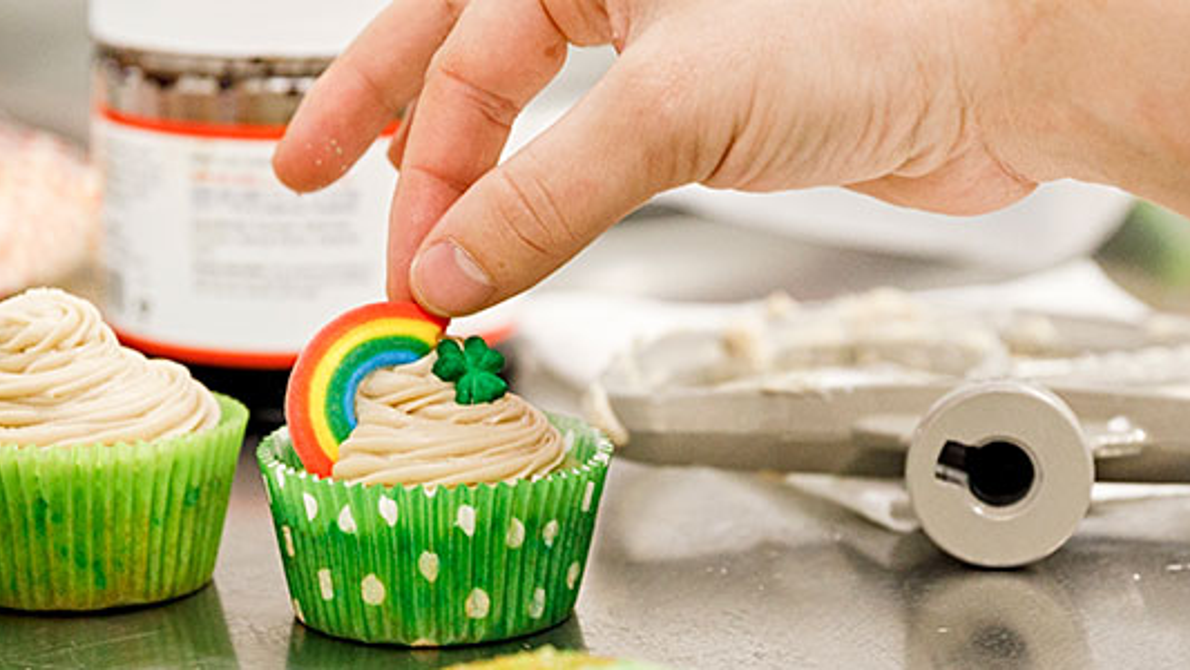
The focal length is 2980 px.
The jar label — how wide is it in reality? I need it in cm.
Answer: Probably around 7.1 cm.
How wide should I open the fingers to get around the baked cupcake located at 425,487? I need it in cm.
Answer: About 7.5 cm, judging by the image.
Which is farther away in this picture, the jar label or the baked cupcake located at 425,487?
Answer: It's the jar label.
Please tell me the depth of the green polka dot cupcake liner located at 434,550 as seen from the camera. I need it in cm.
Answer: Around 59.6 cm.
